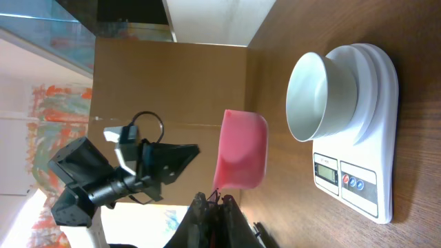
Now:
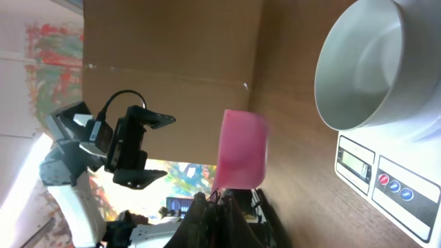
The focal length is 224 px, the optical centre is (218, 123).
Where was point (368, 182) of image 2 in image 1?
[337, 185]
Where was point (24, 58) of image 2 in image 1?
[27, 117]
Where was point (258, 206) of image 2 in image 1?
[258, 236]
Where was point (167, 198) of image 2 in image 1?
out of view
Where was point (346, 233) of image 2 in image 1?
[332, 237]
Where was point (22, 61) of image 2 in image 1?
[25, 120]
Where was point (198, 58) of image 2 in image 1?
[194, 106]
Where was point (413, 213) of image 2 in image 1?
[366, 197]
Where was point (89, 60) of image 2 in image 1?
[96, 112]
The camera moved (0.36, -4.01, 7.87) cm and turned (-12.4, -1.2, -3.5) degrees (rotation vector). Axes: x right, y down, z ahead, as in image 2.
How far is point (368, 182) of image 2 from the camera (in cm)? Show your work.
Same point in image 1: (337, 185)
Lens distortion: small
Without the rotation = (337, 185) rotated by (12.4, 1.2, 3.5) degrees = (336, 142)
Disparity in y = 142 - 182 = -40 px
Pixels from centre = 142 - 123 = 19 px
Depth = (focal length * move down - pixels from centre * move ahead) / disparity = (224 * (-4.01) - 19 * 7.87) / (-40) = (-898.24 - 149.53) / (-40) = -1047.77 / (-40) = 26.2 cm
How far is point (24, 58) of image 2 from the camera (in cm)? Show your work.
Same point in image 1: (27, 117)
Lens distortion: small
Without the rotation = (27, 117) rotated by (12.4, 1.2, 3.5) degrees = (31, 56)
Disparity in x = 31 - 24 = 7 px, too small to triangulate
Depth by eye ~ 238.8 cm
